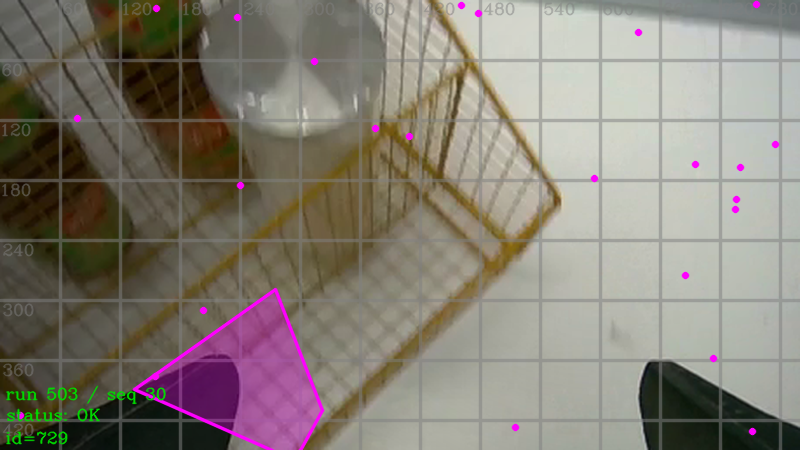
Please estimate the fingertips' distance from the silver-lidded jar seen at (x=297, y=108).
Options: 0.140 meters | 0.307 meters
0.140 meters
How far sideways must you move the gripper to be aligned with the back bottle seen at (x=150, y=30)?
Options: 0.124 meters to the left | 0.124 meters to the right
0.124 meters to the left
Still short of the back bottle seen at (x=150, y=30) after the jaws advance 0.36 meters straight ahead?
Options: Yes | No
No
